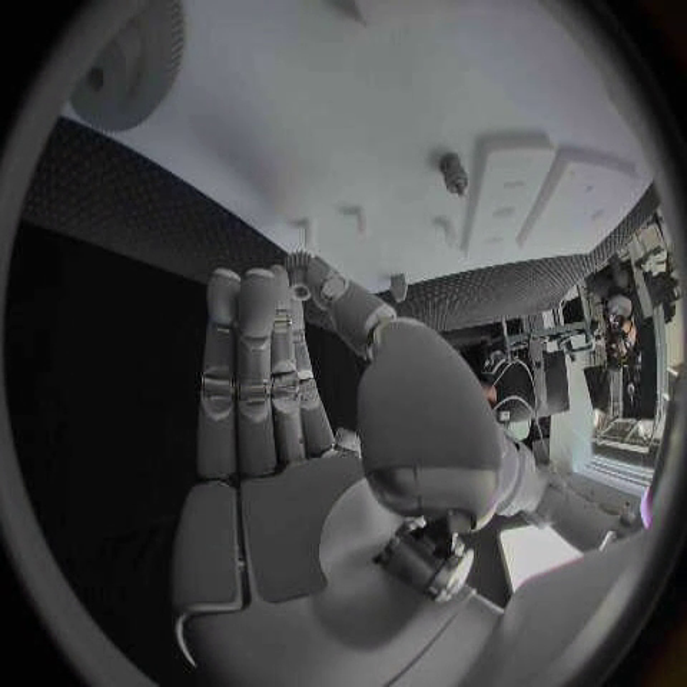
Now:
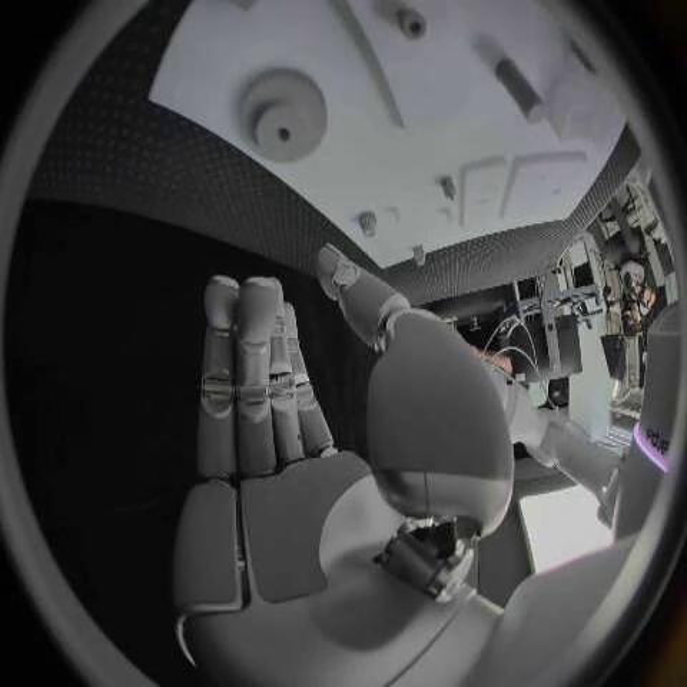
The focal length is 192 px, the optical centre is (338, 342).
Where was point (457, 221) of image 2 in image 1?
[458, 242]
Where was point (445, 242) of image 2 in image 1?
[437, 272]
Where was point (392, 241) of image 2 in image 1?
[360, 265]
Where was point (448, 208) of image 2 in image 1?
[448, 218]
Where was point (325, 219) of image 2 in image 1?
[246, 226]
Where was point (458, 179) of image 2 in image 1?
[472, 160]
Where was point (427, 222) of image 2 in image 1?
[412, 239]
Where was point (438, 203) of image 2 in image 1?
[434, 207]
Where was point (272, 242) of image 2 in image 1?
[184, 260]
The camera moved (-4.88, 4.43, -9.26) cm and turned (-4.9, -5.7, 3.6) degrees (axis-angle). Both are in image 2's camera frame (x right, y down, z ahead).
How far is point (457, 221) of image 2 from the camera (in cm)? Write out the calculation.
Same point in image 1: (458, 242)
Lens distortion: too large to triangulate
Depth by eye ≈ 23.0 cm
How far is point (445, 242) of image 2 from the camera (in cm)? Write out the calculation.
Same point in image 1: (437, 272)
Lens distortion: too large to triangulate
Depth by eye ≈ 29.1 cm
